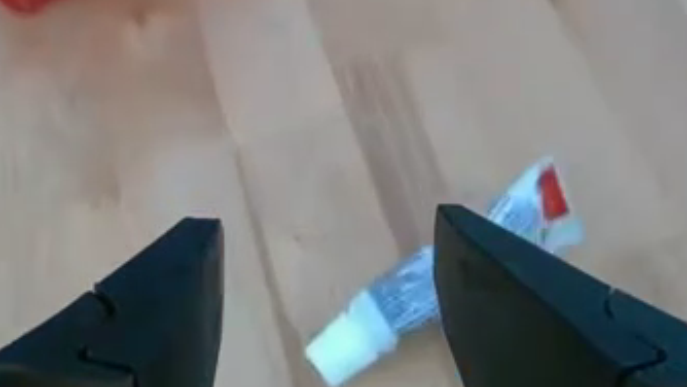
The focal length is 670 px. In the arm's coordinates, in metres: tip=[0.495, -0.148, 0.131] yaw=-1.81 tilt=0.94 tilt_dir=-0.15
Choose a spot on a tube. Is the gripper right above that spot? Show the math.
Tube: pixel (391, 309)
Spot straight below the gripper: (345, 379)
Gap right in the image ≈ 0.015 m
Gap up in the image ≈ 0.017 m
Image right, in the arm's axes = (cos(yaw), sin(yaw)) = (cos(-1.81), sin(-1.81)) = (-0.237, -0.972)
Image up, in the arm's axes = (-sin(yaw), cos(yaw)) = (0.972, -0.237)
Move = gap right * image right + gap up * image up = 0.015 * (-0.237, -0.972) + 0.017 * (0.972, -0.237) = (0.013, -0.019) m
New position = tip + move = (0.495, -0.148) + (0.013, -0.019) = (0.508, -0.167) m
Distance to move = sqrt(0.013^2 + (-0.019)^2) = 0.023 m
Lined up (within 0.02 m)? 0.023 >= 0.02, so no
